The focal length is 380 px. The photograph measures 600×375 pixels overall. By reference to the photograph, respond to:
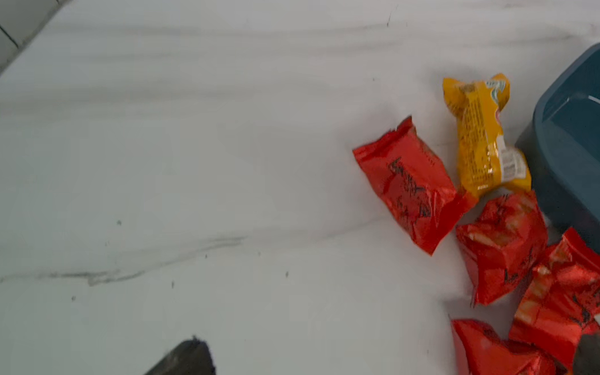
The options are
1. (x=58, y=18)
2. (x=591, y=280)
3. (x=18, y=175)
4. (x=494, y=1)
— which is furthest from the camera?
(x=494, y=1)

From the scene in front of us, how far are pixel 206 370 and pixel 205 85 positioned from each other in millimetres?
254

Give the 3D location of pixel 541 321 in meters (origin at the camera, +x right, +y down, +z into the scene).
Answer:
(0.162, 0.085, 0.246)

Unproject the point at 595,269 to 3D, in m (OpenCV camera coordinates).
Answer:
(0.209, 0.056, 0.249)

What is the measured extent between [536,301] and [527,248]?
1.44 inches

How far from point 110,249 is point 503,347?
256mm

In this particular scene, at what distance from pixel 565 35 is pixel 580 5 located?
58 millimetres

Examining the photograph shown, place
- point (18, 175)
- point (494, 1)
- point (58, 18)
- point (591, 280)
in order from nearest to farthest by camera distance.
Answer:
1. point (591, 280)
2. point (18, 175)
3. point (58, 18)
4. point (494, 1)

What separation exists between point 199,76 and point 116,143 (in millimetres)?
75

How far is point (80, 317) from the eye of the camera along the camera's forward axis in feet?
0.888

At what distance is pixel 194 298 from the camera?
0.899ft

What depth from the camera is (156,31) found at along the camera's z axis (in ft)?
1.090

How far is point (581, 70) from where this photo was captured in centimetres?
28.7

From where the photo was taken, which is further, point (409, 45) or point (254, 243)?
point (409, 45)

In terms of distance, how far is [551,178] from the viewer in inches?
9.76

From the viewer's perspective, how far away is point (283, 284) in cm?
27.7

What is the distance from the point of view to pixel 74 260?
0.916ft

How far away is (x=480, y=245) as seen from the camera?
0.247 meters

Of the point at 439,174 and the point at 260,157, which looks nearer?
the point at 439,174

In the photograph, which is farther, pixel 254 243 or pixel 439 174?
pixel 254 243

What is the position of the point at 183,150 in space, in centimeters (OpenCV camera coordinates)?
(-8.3, -2.8, 30.2)

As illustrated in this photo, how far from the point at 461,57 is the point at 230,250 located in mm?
259

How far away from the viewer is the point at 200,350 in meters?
0.096
